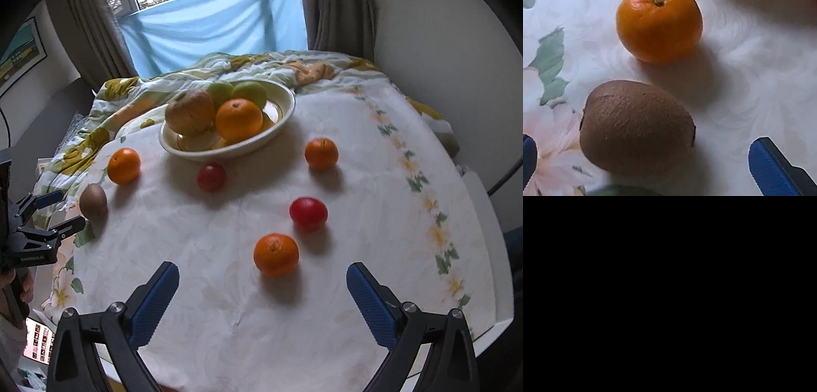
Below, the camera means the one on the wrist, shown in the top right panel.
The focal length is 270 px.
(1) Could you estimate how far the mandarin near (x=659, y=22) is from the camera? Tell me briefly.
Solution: Its depth is about 159 mm.
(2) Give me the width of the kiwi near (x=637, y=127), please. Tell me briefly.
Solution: Close to 61 mm.
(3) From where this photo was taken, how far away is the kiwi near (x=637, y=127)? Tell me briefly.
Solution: Close to 129 mm.
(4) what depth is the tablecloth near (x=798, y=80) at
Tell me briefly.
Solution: About 168 mm from the camera.
